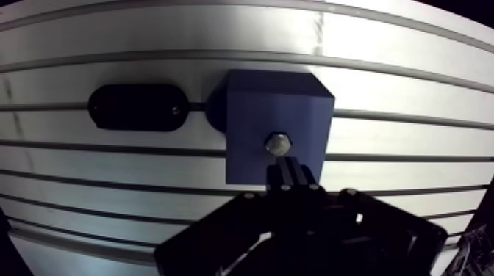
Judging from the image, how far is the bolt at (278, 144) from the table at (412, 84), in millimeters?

169 millimeters

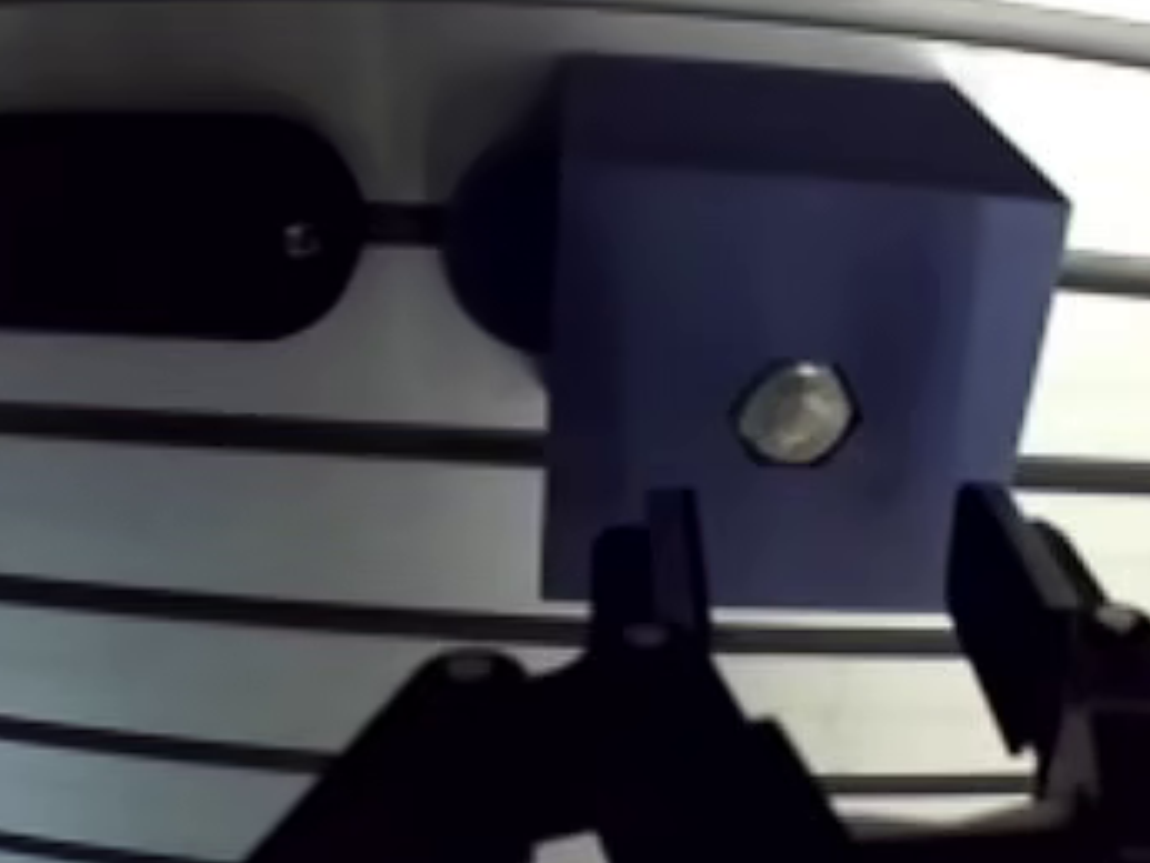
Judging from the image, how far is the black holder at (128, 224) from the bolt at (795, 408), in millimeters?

135 millimeters

